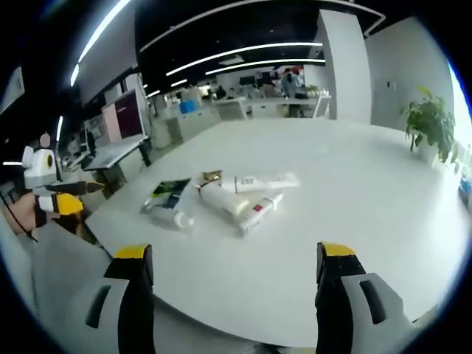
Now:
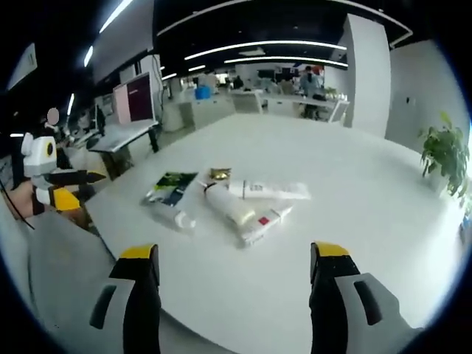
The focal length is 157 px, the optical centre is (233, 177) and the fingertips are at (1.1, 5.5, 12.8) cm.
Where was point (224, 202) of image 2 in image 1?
[219, 196]
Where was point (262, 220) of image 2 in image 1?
[257, 207]
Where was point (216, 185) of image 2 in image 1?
[209, 184]
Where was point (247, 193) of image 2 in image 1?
[239, 188]
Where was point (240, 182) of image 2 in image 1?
[232, 178]
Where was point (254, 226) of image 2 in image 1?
[249, 213]
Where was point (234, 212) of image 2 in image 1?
[229, 204]
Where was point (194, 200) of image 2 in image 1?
[190, 202]
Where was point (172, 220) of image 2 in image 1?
[171, 220]
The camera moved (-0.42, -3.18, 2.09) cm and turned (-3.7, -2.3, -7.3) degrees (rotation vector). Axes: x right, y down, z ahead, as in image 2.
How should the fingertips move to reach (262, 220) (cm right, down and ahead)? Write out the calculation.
In image 1: (257, 207)
Lens distortion: too large to triangulate
Depth ≈ 26.2 cm
Right of the camera ≈ 5.1 cm
Down from the camera ≈ 7.5 cm
Offset = (right, down, depth) − fingertips = (5.1, 7.5, 26.2) − (1.1, 5.5, 12.8) = (4.0, 2.0, 13.4) cm
Between the fingers? no
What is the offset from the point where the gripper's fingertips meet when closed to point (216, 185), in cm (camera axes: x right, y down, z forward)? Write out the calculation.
In image 1: (209, 184)
Lens distortion: small
With the camera's turn undone = (209, 184) rotated by (3.7, 2.3, 7.3) degrees = (215, 171)
Shift in y = 171 − 185 = -14 px
Pixels from centre = 171 − 177 = -6 px
Depth = (focal length × move down − pixels from centre × move ahead) / shift = (157 × (-3.18) − (-6) × 2.09) / (-14) = (-499.26 − (-12.54)) / (-14) = -486.72 / (-14) = 34.8 cm
Right of the camera = (x − centre x) × depth / focal length = (216 − 233) × 34.8 / 157 = -3.8 cm
Down from the camera = (y − centre y) × depth / focal length = (185 − 177) × 34.8 / 157 = 1.8 cm
Offset = (right, down, depth) − fingertips = (-3.8, 1.8, 34.8) − (1.1, 5.5, 12.8) = (-4.9, -3.7, 22.0) cm
Between the fingers? no
